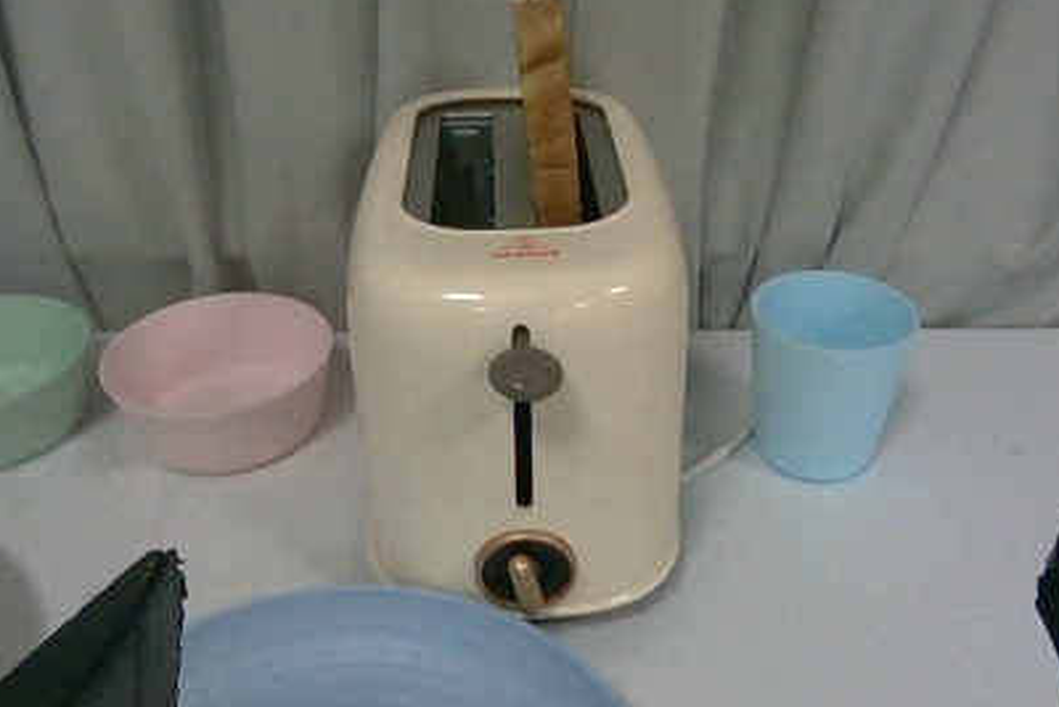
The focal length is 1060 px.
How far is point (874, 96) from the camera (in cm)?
52.3
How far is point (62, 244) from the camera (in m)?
0.591
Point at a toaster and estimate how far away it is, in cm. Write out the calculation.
Pixel: (517, 348)
Endpoints: (350, 352), (684, 352)
Size in pixels = 684 - 350 = 334 px
Real size: about 12.0 cm
Depth = focal length * real size / size in pixels = 1060 * 12.0 / 334 = 38.1 cm
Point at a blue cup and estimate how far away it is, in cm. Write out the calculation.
Pixel: (840, 411)
Endpoints: (835, 271), (835, 480)
Size in pixels = 480 - 271 = 209 px
Real size: about 10.2 cm
Depth = focal length * real size / size in pixels = 1060 * 10.2 / 209 = 51.7 cm
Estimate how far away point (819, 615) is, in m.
0.434
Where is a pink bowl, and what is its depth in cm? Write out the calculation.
Pixel: (215, 379)
Endpoints: (101, 383), (324, 383)
Size in pixels = 324 - 101 = 223 px
Real size: about 11.0 cm
Depth = focal length * real size / size in pixels = 1060 * 11.0 / 223 = 52.3 cm
